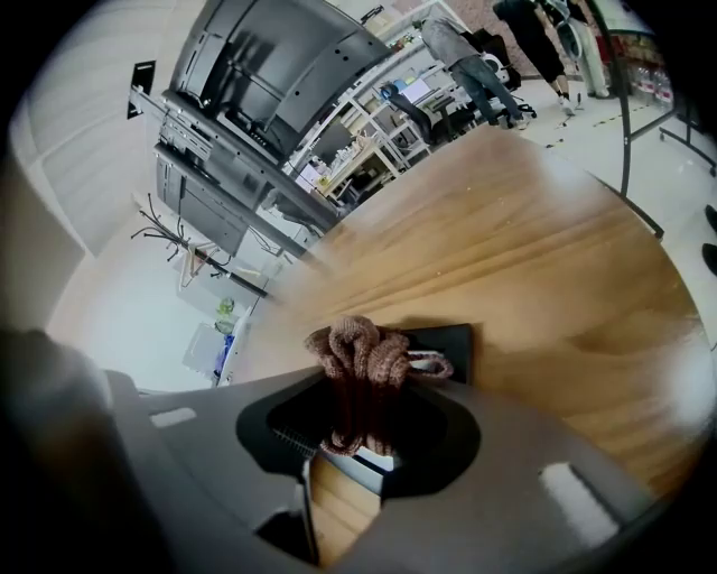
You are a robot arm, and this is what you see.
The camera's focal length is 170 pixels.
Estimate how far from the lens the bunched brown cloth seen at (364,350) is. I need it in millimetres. 94 millimetres
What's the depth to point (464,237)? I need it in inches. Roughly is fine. 6 inches
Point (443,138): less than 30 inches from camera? no
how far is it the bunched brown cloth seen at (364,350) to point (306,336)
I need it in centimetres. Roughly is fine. 19 centimetres
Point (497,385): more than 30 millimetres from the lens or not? yes
